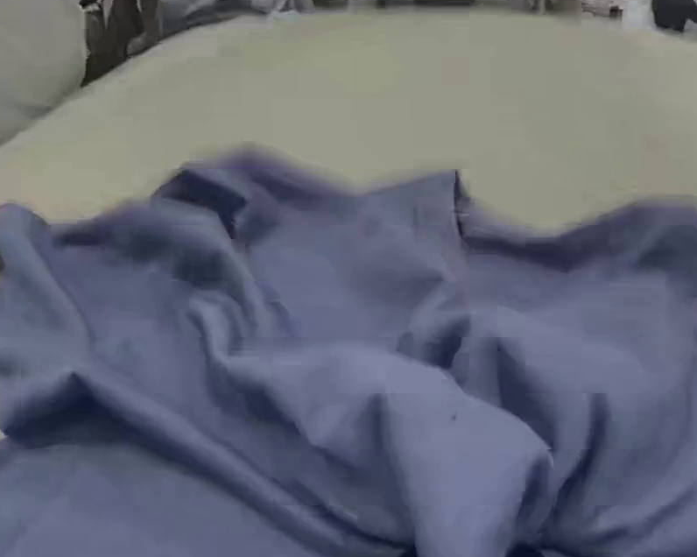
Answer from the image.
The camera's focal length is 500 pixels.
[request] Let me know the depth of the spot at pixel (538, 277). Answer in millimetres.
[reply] 181 millimetres
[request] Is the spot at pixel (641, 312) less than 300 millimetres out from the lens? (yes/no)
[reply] Yes
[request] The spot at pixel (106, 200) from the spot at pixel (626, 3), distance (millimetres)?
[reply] 4484 millimetres
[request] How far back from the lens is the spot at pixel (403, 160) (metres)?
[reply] 0.302 metres
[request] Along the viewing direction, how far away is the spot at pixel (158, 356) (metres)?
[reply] 0.172 metres
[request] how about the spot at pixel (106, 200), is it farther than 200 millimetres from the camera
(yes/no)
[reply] Yes
